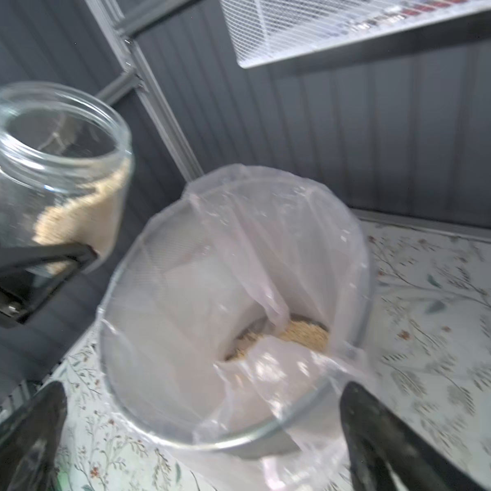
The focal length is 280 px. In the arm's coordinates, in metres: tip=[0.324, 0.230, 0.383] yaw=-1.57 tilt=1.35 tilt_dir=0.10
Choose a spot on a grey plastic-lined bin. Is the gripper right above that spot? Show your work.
Grey plastic-lined bin: at (249, 442)
Going straight down, the gripper lands: below the picture
Error right in the picture: about -0.015 m
Error up in the picture: about 0.013 m
Picture right, in the arm's axes = (cos(yaw), sin(yaw)) = (cos(-1.57), sin(-1.57)) = (0.001, -1.000)
Picture up, in the arm's axes = (-sin(yaw), cos(yaw)) = (1.000, 0.001)
Move = error right * picture right + error up * picture up = -0.015 * (0.001, -1.000) + 0.013 * (1.000, 0.001) = (0.013, 0.015) m
Goal = tip + move = (0.324, 0.230) + (0.013, 0.015) = (0.337, 0.245) m
Distance to move = sqrt(0.013^2 + 0.015^2) = 0.01985 m
Lined up (within 0.02 m)? 0.01985 < 0.02, so yes
